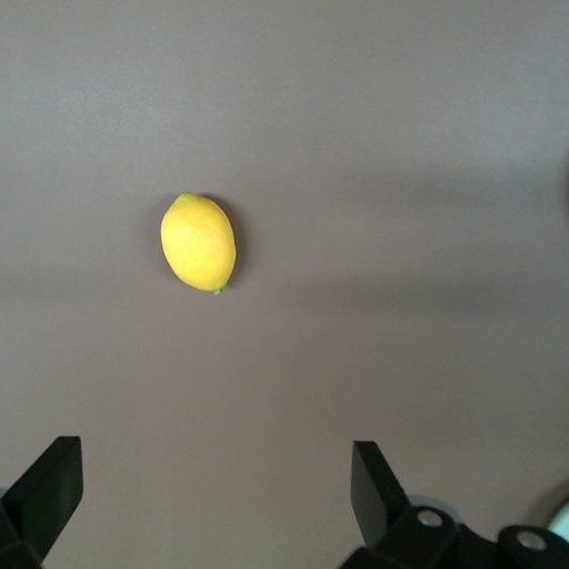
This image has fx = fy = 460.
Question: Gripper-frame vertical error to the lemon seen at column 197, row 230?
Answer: It's 9.2 cm up in the gripper's frame.

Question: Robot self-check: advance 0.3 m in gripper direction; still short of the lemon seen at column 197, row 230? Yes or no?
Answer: no

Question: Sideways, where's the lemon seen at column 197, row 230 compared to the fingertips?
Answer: 3.2 cm to the left, roughly.

